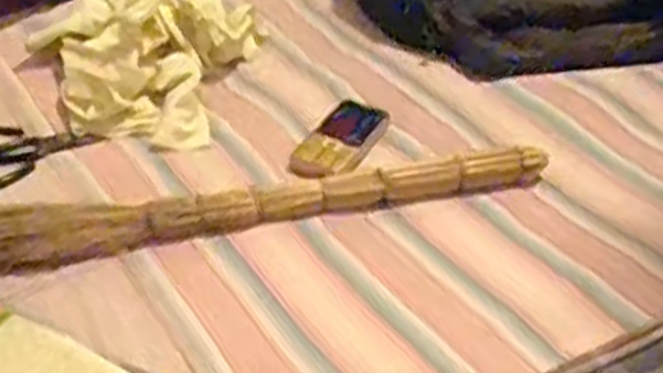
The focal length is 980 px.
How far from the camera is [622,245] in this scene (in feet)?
2.868

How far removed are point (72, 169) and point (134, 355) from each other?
24.9cm

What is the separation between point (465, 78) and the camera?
41.77 inches

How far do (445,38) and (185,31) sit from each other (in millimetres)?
306

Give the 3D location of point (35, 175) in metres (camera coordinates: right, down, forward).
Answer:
(-0.288, -0.010, 0.945)

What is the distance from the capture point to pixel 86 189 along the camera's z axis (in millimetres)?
920

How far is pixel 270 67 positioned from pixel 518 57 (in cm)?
27.5

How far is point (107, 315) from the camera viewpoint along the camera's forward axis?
2.601 feet

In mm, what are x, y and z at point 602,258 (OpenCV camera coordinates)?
(233, 62, 857)

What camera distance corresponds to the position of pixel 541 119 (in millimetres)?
1011

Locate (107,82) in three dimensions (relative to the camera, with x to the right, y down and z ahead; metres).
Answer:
(-0.228, -0.105, 0.989)

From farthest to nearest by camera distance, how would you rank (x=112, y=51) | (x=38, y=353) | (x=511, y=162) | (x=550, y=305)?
1. (x=112, y=51)
2. (x=511, y=162)
3. (x=550, y=305)
4. (x=38, y=353)

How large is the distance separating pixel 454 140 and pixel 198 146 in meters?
0.257

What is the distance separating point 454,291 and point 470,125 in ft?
0.801

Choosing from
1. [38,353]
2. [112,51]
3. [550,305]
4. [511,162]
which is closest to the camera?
[38,353]

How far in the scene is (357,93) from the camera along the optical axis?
1042 mm

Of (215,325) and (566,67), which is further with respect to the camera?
(566,67)

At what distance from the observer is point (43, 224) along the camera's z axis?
0.849 meters

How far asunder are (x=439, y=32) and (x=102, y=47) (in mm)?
388

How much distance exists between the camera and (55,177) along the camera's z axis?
3.082 feet

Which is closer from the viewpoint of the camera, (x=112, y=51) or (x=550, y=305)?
(x=550, y=305)

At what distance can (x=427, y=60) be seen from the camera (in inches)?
43.51

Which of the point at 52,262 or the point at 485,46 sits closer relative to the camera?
the point at 52,262
